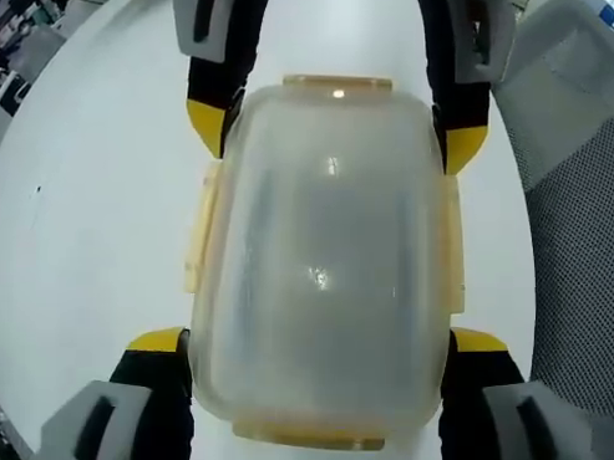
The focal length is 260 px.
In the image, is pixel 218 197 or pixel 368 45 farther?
pixel 368 45

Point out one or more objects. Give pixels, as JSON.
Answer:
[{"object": "clear plastic food container", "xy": [323, 270]}, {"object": "white table", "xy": [86, 220]}, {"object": "grey mesh chair", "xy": [609, 257]}]

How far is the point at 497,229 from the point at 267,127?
0.610ft

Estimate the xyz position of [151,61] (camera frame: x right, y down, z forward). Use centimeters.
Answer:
(-23.5, -23.6, 27.5)

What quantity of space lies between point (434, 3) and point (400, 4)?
0.348 m

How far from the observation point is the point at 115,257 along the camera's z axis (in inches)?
7.57

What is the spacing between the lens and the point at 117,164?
222 millimetres

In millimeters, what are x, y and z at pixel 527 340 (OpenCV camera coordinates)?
(170, 93, 139)

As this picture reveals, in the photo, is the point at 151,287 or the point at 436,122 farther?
the point at 151,287

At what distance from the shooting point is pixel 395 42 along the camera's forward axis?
9.29 inches

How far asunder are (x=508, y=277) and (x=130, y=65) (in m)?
0.543

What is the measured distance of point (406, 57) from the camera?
227mm

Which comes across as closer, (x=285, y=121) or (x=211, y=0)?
(x=211, y=0)

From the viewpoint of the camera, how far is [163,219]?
7.75 inches

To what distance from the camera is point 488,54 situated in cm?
6.1

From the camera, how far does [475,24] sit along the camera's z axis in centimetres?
5.3

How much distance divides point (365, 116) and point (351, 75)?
0.388 feet

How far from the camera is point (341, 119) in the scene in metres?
0.145
